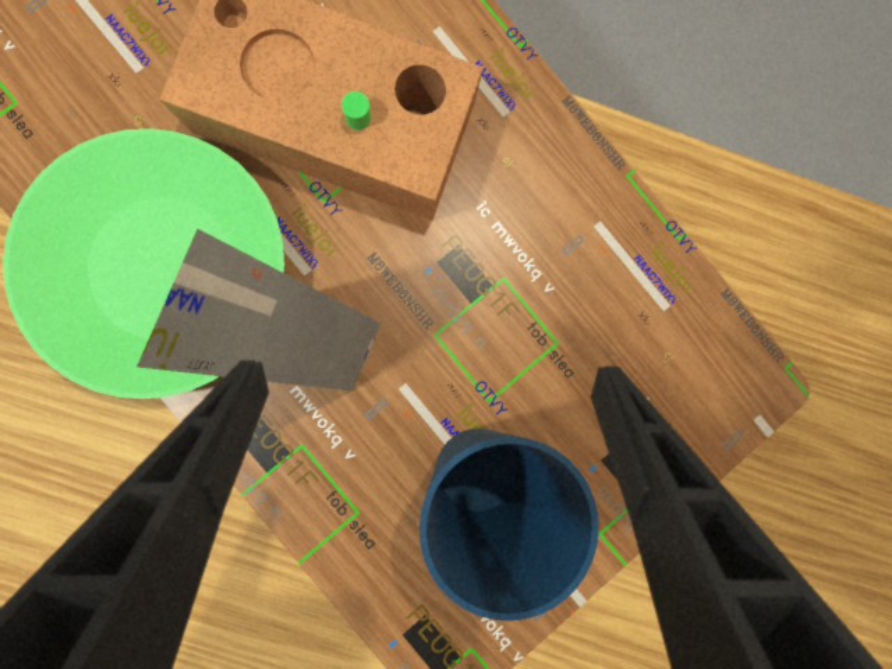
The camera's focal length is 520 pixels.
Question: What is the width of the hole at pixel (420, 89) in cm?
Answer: 3 cm

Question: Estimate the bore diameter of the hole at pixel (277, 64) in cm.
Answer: 4 cm

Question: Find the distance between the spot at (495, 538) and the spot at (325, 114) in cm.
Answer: 25 cm

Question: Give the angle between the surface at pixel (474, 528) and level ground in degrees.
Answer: 84 degrees

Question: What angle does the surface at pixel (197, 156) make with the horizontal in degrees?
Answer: 35 degrees

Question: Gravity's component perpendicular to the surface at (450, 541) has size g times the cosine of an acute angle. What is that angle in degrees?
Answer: 84 degrees

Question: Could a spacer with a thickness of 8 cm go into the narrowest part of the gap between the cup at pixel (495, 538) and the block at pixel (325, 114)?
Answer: yes

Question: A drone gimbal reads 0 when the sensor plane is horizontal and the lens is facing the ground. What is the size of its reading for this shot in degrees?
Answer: 4 degrees

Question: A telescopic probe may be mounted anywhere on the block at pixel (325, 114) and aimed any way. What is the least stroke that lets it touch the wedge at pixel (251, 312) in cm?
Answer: 7 cm

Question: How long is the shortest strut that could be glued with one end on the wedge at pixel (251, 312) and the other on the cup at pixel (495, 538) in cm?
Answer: 7 cm

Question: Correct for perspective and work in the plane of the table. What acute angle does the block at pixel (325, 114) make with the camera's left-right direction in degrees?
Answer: 19 degrees

